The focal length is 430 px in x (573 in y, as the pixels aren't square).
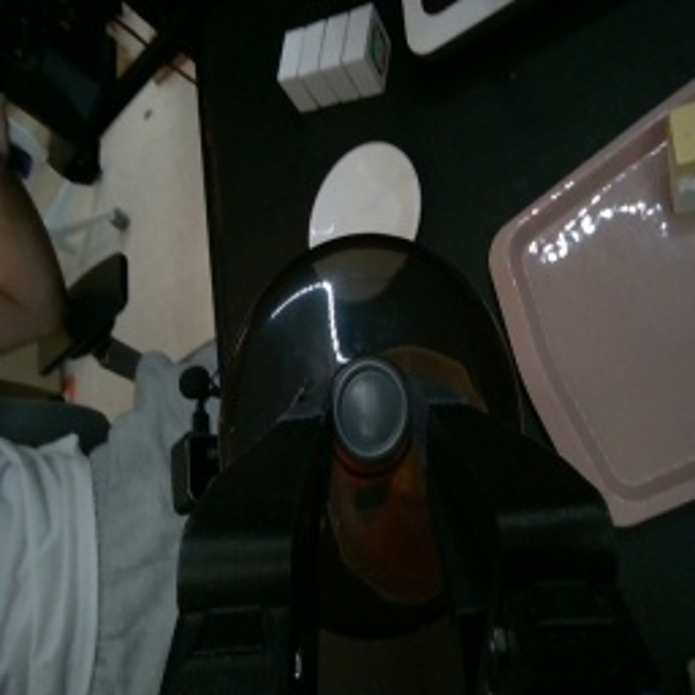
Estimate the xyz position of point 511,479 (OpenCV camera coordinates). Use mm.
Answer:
(31, 19, 81)

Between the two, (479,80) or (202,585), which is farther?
(479,80)

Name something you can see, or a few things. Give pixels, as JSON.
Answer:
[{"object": "lid", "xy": [367, 411]}]

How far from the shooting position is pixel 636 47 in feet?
0.89

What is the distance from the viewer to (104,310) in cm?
65.6

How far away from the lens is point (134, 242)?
182.8cm

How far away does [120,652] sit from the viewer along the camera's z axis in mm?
498

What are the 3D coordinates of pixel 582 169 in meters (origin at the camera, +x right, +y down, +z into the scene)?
(0.147, -0.083, 0.267)

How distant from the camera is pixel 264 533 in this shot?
2.84 inches

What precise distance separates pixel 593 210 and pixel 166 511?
0.52 metres

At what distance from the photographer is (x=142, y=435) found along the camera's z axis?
59.4 centimetres

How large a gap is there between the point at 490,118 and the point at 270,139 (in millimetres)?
232

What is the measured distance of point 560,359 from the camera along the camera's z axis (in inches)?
10.33

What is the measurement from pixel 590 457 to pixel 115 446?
0.60 metres

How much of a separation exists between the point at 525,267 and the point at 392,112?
16.2 cm

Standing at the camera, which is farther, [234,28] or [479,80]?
[234,28]

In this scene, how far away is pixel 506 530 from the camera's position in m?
0.07

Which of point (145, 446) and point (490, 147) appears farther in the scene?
point (145, 446)
